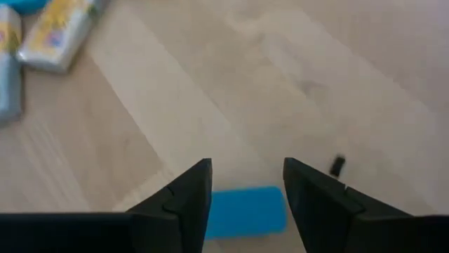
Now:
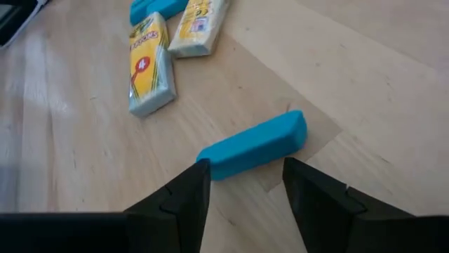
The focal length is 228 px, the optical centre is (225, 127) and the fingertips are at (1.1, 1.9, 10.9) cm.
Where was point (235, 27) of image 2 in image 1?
[96, 47]
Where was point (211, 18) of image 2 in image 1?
[69, 36]
